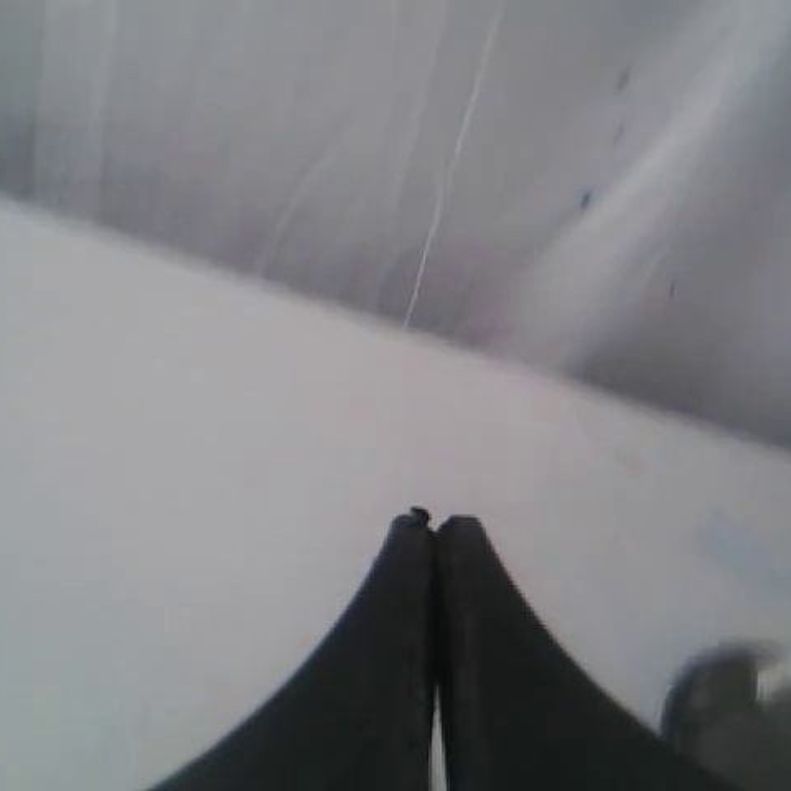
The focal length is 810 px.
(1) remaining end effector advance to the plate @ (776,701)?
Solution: The plate @ (776,701) lies ahead of the gripper tips, along the gripper axis, by 27.3 cm.
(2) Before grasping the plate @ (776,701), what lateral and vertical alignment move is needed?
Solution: Aligning the claw with the plate @ (776,701) in the gripper frame takes 20.1 cm to the right and 27.9 cm down.
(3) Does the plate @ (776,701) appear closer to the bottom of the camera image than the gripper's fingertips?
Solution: Yes.
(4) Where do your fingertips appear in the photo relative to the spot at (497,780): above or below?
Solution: The fingertips appear above the spot at (497,780) in the photo.
